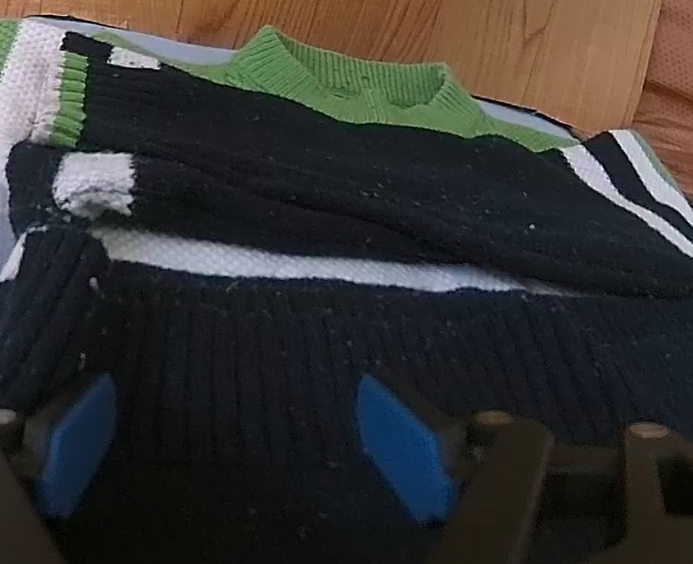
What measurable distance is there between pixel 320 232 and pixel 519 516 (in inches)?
6.27

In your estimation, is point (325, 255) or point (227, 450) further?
point (325, 255)

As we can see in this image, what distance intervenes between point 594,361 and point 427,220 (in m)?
0.075

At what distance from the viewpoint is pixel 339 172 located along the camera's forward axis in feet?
0.817

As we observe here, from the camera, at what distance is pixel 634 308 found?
10.22 inches

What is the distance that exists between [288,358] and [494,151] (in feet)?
0.597

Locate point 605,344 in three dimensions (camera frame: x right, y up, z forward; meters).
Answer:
(0.085, -0.021, 0.219)

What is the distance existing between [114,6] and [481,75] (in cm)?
25.7

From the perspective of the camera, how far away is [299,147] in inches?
9.98

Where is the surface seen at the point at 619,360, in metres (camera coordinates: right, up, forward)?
(0.089, -0.026, 0.215)

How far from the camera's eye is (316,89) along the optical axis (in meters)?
0.338

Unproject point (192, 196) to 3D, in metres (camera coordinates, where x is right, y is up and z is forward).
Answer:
(-0.046, 0.026, 0.207)

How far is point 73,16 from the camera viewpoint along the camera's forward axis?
14.81 inches

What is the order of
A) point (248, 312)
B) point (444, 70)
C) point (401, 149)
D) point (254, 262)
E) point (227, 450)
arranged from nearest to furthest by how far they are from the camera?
point (227, 450)
point (248, 312)
point (254, 262)
point (401, 149)
point (444, 70)

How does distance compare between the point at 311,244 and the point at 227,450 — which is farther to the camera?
the point at 311,244

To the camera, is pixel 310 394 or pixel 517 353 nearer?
pixel 310 394

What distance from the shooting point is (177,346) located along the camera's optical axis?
168 millimetres

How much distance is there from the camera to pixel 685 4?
482mm

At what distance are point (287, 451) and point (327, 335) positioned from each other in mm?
42

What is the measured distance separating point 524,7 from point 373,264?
31.5 centimetres

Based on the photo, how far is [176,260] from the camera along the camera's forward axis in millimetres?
206

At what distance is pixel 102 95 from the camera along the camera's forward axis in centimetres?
23.3

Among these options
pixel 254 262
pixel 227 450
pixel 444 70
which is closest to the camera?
pixel 227 450
